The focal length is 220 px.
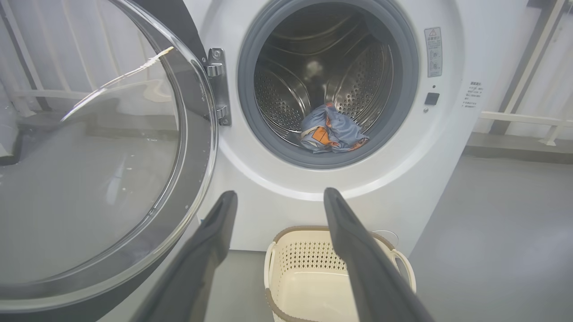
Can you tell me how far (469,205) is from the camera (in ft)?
2.88

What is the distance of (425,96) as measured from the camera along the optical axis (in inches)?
15.90

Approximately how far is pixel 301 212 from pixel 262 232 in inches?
5.00

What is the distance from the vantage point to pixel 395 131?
0.44 m

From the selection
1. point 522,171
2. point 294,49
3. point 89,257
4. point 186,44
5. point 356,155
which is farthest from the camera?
point 522,171

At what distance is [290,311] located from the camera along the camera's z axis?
51.2cm

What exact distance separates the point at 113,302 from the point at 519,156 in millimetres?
1926

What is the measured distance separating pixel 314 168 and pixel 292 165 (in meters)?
0.05

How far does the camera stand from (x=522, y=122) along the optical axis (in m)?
1.36

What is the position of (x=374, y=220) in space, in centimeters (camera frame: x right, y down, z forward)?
(21.4, 11.7, 54.3)

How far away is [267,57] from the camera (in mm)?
691

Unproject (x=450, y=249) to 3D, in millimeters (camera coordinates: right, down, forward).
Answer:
(511, 242, 681)

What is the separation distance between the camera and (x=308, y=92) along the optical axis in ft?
2.45

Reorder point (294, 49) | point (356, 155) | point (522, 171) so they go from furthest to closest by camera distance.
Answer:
point (522, 171) → point (294, 49) → point (356, 155)

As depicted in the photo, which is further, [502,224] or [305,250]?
[502,224]

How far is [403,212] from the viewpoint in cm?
52.6

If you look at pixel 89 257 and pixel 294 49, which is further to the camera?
pixel 294 49

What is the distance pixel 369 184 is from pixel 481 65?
0.29m

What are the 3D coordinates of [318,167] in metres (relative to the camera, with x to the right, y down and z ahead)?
(0.067, -0.013, 0.493)

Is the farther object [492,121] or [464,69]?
[492,121]

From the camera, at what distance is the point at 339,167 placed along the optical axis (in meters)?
0.49

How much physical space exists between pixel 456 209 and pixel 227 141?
91.1 centimetres

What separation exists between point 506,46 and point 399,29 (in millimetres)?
179
